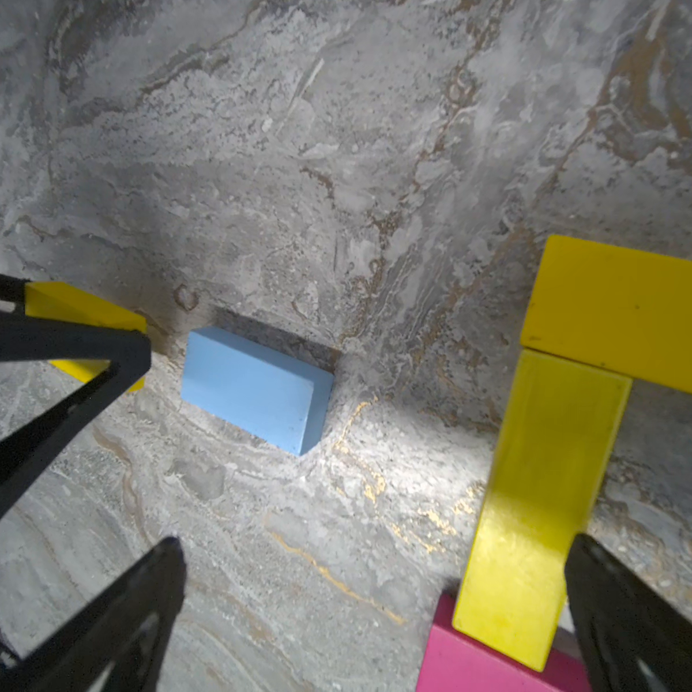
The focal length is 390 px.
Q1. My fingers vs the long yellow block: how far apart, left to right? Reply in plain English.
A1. The left/right gap between the gripper fingers and the long yellow block measures 4.7 cm right.

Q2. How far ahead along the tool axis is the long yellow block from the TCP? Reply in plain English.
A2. Moving straight along its axis, the tool tip reaches the level of the long yellow block after 2.0 cm.

